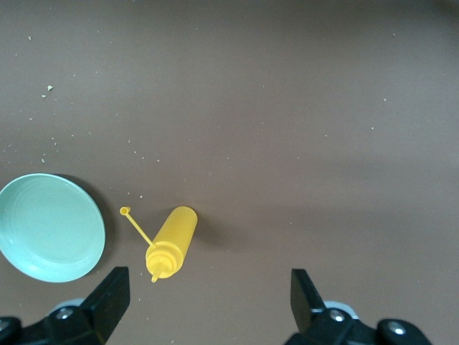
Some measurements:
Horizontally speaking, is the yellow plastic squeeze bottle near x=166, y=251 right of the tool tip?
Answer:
No
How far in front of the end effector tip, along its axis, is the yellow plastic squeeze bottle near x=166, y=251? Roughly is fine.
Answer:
16 cm
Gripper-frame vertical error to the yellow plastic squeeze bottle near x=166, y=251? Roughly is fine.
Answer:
Down by 5 cm
